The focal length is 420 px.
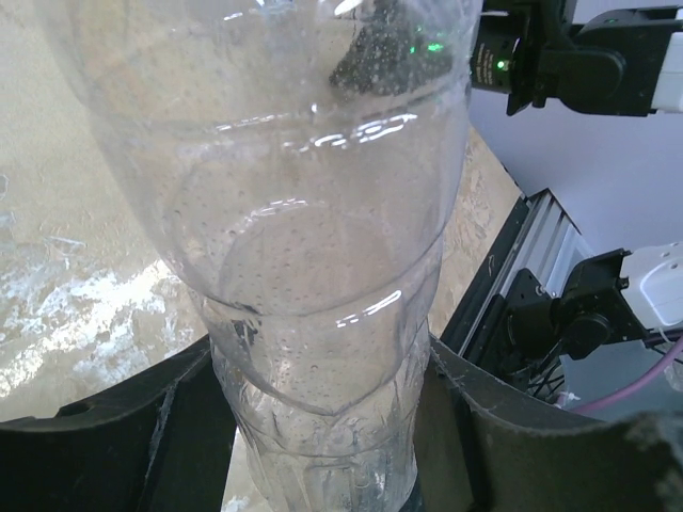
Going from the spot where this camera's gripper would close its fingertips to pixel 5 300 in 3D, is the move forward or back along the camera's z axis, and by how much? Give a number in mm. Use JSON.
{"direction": "forward", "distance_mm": 97}

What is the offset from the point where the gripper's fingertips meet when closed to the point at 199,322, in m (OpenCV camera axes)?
(-0.102, 0.022, 0.157)

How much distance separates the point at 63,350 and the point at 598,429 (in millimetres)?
295

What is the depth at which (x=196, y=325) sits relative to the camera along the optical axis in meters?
0.304

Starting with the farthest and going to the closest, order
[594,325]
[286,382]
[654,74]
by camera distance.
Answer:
1. [594,325]
2. [654,74]
3. [286,382]

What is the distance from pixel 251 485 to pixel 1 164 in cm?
27.1

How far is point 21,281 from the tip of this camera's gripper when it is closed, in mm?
219

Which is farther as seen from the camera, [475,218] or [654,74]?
[475,218]

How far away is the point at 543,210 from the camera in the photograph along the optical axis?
0.657 m

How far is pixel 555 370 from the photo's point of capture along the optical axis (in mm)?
522

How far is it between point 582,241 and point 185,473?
0.741m

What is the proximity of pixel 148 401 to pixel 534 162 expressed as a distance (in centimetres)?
69.9

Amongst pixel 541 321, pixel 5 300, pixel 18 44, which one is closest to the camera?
pixel 5 300

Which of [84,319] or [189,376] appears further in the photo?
[84,319]

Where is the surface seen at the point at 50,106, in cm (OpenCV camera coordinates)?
(-21.4, -11.0, 29.5)

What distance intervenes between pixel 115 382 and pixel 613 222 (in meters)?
0.705

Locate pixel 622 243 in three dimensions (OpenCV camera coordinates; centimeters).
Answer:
(44.5, -2.5, 66.7)

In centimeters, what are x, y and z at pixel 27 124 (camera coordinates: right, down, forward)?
(-22.1, -9.3, 28.3)

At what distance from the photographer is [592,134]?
0.591m

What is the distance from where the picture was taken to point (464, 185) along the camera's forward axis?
1.838 feet

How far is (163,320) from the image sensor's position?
0.292 m

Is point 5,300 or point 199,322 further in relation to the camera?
point 199,322

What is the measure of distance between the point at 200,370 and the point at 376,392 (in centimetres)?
4.4

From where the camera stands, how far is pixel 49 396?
242 millimetres

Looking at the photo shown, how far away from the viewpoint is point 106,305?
0.899 feet

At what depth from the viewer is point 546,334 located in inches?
17.65

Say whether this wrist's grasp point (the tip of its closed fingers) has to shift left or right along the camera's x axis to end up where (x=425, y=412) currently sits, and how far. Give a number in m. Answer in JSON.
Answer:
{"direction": "right", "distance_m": 0.028}
